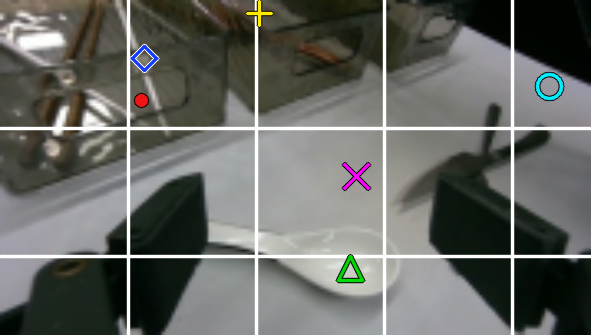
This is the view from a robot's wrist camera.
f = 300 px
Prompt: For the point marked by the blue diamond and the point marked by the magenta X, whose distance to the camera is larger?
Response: point marked by the magenta X

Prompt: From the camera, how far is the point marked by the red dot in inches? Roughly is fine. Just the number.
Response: 10

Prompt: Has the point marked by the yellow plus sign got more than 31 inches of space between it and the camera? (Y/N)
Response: N.

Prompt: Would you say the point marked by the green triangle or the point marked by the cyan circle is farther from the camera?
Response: point marked by the cyan circle

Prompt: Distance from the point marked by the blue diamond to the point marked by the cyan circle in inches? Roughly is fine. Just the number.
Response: 20

